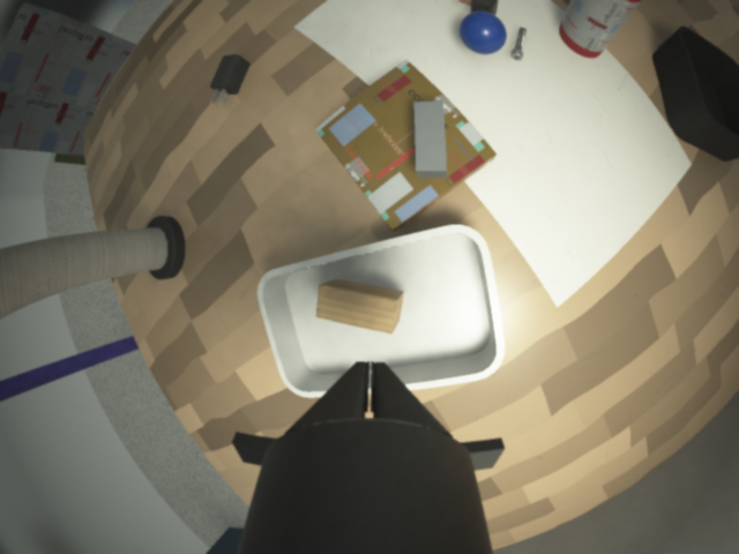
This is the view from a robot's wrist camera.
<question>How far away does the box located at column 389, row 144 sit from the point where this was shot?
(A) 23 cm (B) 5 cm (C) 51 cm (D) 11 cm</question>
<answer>A</answer>
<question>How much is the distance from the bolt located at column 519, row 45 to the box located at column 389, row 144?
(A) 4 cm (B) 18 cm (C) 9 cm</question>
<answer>B</answer>
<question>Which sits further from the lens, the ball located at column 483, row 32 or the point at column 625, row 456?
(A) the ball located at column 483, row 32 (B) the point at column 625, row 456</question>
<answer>B</answer>
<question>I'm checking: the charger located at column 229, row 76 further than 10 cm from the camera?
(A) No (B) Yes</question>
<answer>B</answer>
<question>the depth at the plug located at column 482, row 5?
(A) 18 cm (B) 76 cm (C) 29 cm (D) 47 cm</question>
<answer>A</answer>
